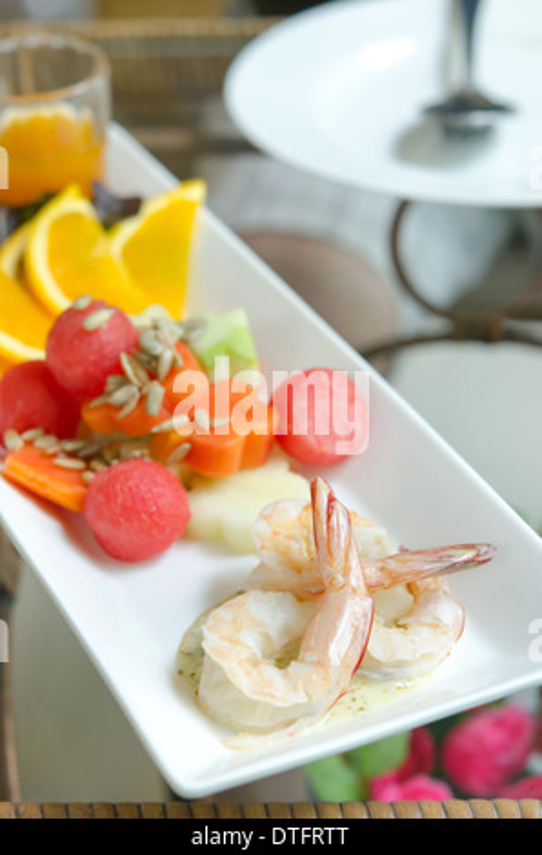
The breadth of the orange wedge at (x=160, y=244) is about 2.9 cm.
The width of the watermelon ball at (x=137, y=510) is 2.8 cm.
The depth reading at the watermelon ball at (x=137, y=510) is 50.3 cm.
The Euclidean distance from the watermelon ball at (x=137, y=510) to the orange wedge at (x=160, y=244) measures 15.6 cm.
